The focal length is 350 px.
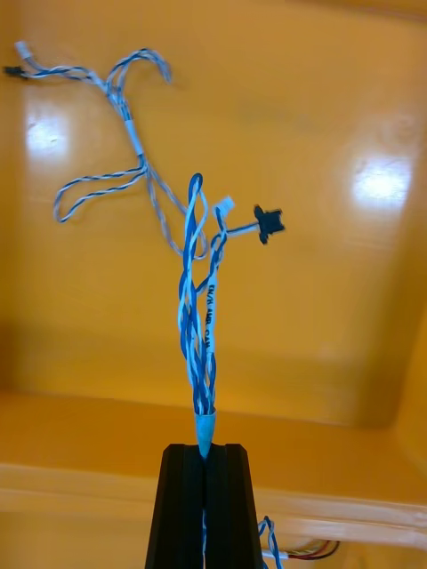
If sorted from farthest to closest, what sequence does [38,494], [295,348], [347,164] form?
[295,348] > [347,164] > [38,494]

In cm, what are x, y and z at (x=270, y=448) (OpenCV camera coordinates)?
(4.2, 10.7, 22.7)

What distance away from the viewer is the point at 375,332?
244 millimetres

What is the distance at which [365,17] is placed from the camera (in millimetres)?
201

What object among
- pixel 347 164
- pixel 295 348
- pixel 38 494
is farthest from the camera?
pixel 295 348

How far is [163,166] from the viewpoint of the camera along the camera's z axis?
0.215 meters

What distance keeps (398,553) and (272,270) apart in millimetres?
215

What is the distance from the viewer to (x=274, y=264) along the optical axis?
0.231 meters

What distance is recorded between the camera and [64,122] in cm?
20.8

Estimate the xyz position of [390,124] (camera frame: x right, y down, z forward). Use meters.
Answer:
(0.113, -0.098, 0.214)

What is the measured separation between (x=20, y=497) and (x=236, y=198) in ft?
0.695

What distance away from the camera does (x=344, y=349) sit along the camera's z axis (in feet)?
0.808

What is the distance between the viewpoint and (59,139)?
8.28 inches

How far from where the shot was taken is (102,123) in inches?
8.22

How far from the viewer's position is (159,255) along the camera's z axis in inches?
8.95

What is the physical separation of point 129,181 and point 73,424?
6.21 inches

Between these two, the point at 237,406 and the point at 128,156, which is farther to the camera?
the point at 237,406

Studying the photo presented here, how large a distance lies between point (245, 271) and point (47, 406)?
0.529 ft

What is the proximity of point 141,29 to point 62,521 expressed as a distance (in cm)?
34.7

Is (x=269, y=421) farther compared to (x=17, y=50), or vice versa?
(x=269, y=421)

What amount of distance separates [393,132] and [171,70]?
0.140 meters

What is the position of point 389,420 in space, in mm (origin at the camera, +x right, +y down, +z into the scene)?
(137, 101, 259)

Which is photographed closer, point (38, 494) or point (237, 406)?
point (38, 494)
